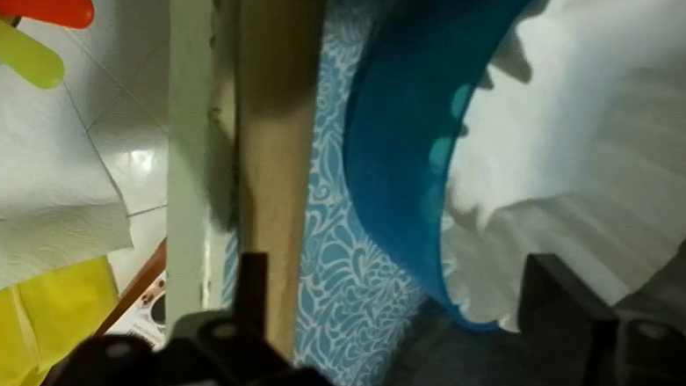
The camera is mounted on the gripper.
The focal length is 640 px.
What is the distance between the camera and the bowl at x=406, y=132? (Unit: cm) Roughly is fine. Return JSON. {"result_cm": 18}
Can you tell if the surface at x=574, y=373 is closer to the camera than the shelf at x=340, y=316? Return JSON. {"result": true}
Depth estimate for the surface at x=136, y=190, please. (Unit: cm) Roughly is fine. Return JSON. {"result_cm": 58}
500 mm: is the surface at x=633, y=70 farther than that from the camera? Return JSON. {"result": false}
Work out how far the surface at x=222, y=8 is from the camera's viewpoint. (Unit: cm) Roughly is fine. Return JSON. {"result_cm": 16}
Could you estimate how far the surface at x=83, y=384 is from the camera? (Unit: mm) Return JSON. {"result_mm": 99}
